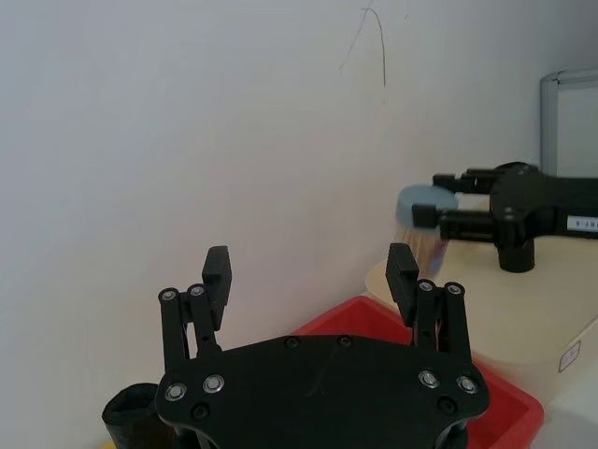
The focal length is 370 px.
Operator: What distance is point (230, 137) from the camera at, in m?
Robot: approximately 0.418 metres
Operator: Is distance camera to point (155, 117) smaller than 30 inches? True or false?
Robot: true
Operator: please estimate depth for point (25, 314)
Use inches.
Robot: approximately 14.2 inches
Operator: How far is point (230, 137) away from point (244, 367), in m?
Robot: approximately 0.347 metres
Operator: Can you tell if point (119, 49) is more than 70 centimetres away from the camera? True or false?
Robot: false
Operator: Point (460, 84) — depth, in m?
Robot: approximately 0.581 metres
